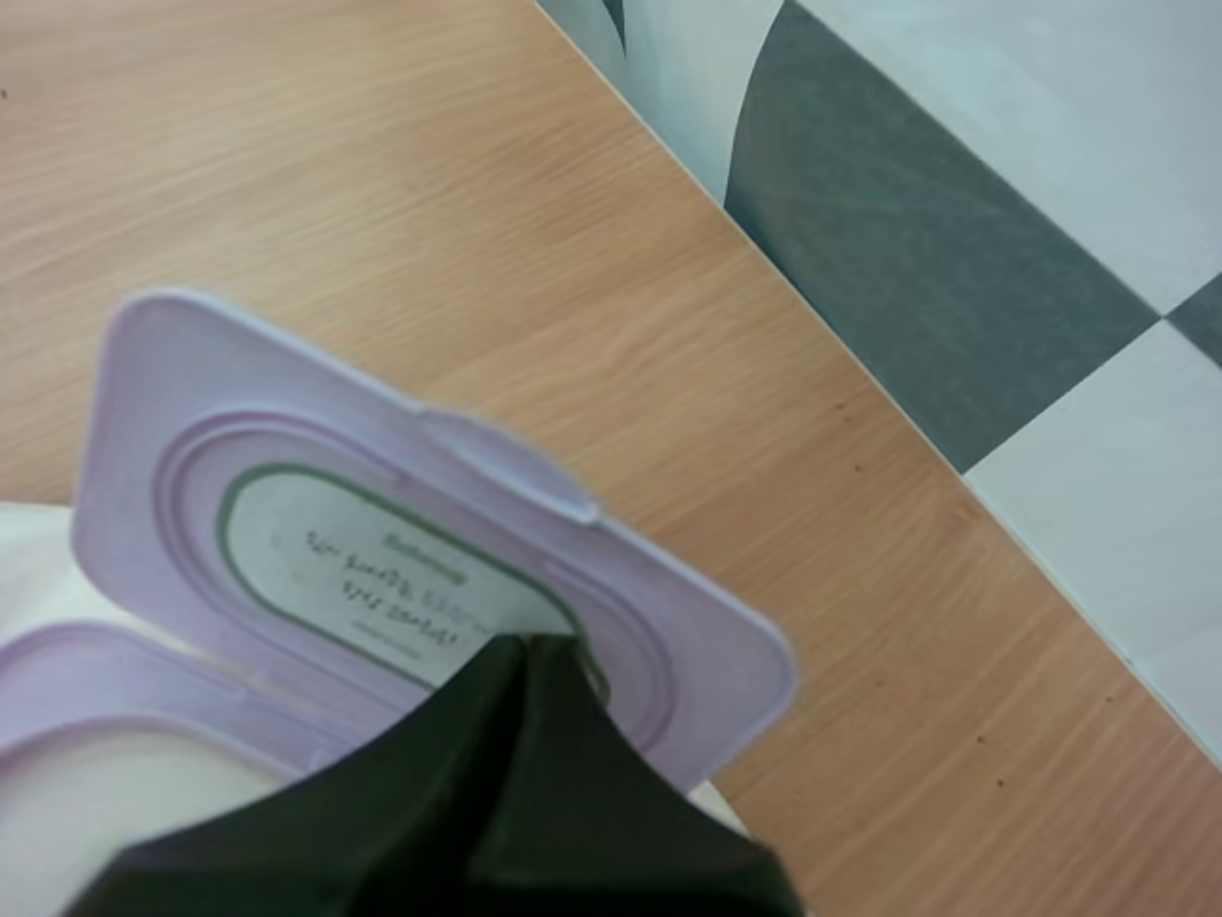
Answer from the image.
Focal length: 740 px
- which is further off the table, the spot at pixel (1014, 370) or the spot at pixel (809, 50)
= spot at pixel (809, 50)
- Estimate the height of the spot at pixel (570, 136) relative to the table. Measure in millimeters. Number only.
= 0
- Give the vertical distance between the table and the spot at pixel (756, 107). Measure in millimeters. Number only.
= 39
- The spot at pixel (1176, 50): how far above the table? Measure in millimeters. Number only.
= 128
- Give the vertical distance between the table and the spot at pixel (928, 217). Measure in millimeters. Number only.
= 56
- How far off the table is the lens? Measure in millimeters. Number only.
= 218
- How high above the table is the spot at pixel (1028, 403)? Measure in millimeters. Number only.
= 36
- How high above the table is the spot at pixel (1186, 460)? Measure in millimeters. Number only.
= 59
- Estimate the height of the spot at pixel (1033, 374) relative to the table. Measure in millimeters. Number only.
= 44
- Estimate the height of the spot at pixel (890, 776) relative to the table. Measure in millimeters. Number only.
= 0
